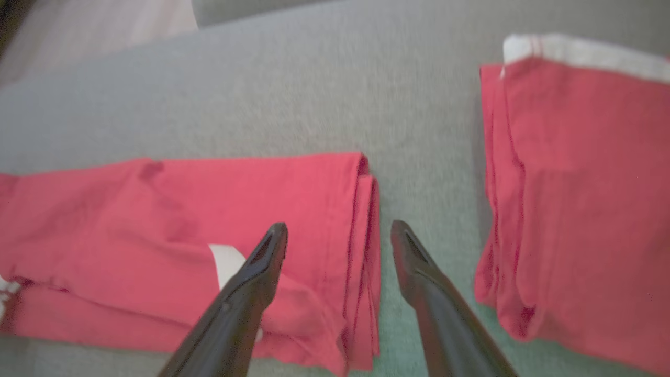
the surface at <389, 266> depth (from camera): 0.153 metres.
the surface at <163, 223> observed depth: 0.173 metres.
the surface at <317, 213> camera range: 0.154 metres.
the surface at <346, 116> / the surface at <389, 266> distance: 0.112 metres.
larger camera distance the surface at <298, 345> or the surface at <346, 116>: The surface at <346, 116>.
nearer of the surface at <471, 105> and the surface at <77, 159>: The surface at <471, 105>.
